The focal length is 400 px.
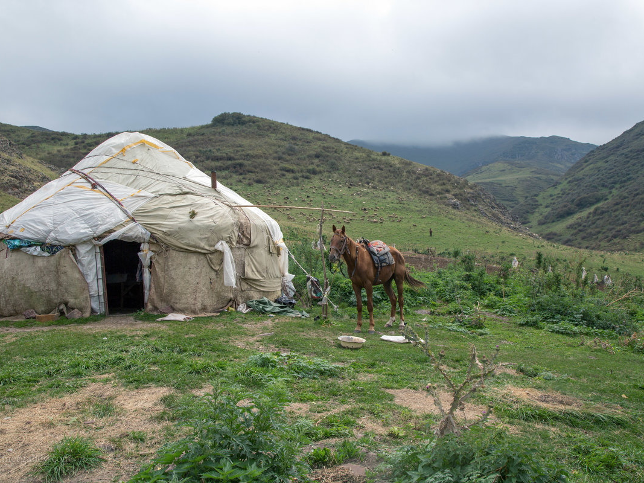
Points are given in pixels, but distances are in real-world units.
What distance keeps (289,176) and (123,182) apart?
2908cm

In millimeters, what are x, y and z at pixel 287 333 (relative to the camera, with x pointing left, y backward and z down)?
(702, -8077, 1859)

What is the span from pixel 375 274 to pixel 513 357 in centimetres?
309

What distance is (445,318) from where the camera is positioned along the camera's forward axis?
33.4ft

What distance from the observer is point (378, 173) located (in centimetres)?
4427

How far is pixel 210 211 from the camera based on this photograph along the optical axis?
1015 centimetres

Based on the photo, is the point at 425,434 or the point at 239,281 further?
the point at 239,281

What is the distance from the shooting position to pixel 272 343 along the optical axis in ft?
23.8

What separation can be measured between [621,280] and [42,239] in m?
16.4

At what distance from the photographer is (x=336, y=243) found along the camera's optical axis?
27.0ft

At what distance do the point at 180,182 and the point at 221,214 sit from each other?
205 centimetres

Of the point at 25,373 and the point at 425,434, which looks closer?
the point at 425,434

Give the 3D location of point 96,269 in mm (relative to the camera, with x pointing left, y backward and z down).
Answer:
(5202, -9089, 646)

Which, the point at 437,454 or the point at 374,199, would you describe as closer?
the point at 437,454

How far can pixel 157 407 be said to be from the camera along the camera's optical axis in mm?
4362

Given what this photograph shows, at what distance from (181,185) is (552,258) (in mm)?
21035

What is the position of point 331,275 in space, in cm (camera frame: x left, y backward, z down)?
(-29, -1240, 105)

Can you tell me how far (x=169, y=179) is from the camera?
1120 centimetres

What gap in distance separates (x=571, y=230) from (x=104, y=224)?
194ft

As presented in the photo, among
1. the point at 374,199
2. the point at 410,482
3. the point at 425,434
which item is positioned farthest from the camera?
the point at 374,199

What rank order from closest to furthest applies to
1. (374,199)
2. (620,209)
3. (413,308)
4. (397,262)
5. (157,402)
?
(157,402) → (397,262) → (413,308) → (374,199) → (620,209)

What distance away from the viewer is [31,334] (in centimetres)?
730

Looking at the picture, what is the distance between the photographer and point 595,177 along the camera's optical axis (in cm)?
6720
